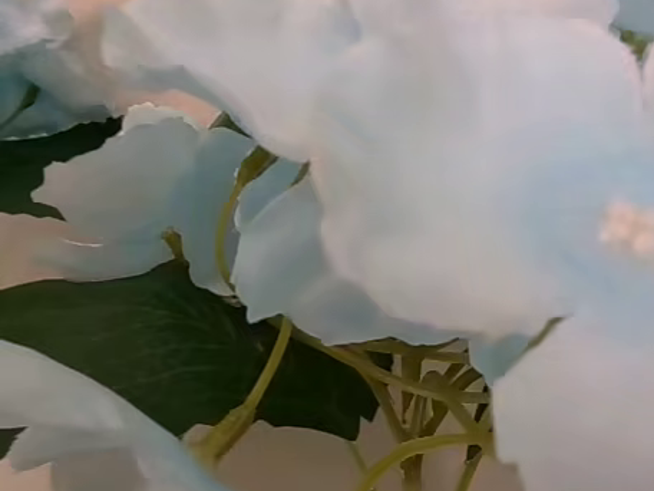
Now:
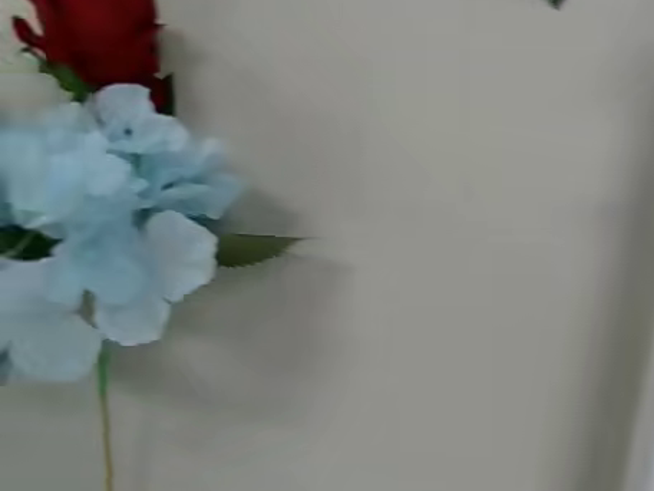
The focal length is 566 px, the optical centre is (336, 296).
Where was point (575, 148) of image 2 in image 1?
out of view
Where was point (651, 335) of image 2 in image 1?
out of view
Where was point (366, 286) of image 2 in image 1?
out of view
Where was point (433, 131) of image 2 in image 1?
out of view
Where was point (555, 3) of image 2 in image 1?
out of view
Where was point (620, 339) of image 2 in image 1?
out of view
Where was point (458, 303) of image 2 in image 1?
out of view
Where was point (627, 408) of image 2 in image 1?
out of view
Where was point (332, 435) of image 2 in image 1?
out of view
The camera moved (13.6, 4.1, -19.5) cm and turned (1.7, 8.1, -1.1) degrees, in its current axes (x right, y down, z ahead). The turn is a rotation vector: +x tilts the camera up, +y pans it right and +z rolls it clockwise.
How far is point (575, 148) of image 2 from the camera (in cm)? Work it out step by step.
Same point in image 1: out of view, so can't triangulate
Estimated depth ≈ 28.0 cm
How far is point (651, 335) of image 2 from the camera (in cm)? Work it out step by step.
Same point in image 1: out of view, so can't triangulate
Estimated depth ≈ 26.3 cm
